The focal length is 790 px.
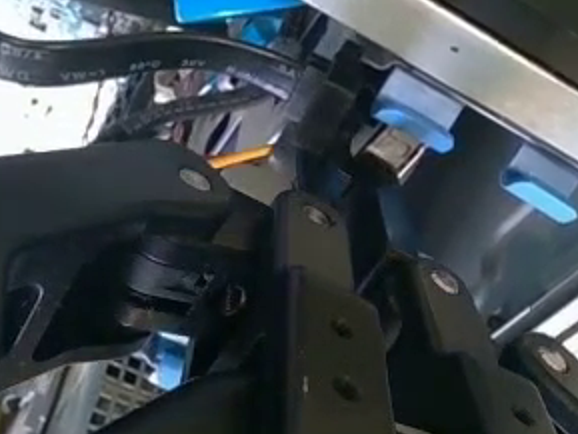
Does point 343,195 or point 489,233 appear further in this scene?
point 489,233

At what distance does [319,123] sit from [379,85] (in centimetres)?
1.3

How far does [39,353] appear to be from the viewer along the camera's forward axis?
98 mm

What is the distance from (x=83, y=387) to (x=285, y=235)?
0.186 metres

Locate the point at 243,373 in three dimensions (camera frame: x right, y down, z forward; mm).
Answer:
(-5, 17, 89)

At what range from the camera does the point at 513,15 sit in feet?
0.398

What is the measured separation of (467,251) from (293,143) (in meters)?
0.091

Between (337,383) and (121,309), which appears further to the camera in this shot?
(121,309)

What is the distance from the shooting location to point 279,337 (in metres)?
0.087

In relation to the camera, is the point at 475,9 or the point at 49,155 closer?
the point at 49,155

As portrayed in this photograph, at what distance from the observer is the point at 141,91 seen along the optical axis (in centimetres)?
27.3

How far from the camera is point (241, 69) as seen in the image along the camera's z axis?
148mm

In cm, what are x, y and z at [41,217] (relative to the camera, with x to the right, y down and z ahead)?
(-2.8, 0.0, 8.9)

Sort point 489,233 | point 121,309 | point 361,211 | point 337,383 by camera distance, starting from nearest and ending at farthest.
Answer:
point 337,383 < point 121,309 < point 361,211 < point 489,233

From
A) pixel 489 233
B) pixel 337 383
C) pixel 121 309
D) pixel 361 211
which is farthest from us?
pixel 489 233

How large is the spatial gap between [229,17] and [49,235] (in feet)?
0.223

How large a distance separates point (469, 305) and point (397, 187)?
35 mm

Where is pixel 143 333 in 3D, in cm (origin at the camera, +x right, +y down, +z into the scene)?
(-2.0, 1.6, 10.7)

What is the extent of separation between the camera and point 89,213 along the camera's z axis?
0.094 m

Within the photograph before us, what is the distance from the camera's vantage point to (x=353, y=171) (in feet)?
0.497

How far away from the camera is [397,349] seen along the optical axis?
114mm

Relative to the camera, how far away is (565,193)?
6.16 inches
